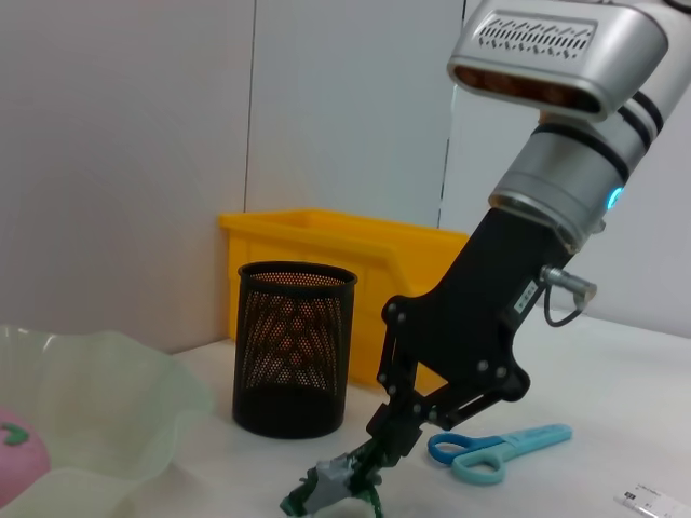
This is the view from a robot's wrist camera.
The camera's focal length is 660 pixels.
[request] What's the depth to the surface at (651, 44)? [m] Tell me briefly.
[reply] The surface at (651, 44) sits about 0.267 m away.
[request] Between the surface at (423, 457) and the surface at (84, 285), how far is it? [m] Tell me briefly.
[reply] roughly 0.278 m
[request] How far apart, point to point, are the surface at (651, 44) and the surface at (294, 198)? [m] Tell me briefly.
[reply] That's roughly 0.451 m.
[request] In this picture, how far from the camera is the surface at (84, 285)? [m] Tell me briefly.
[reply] 0.498 m or so.
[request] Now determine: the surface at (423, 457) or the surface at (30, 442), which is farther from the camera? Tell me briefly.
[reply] The more distant is the surface at (423, 457).
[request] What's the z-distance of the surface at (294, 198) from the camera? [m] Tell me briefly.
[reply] The surface at (294, 198) sits about 0.684 m away.
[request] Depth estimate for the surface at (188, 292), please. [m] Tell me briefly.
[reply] About 0.585 m.
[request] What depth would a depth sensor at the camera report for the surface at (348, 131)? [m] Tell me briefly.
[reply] It's 0.742 m away.
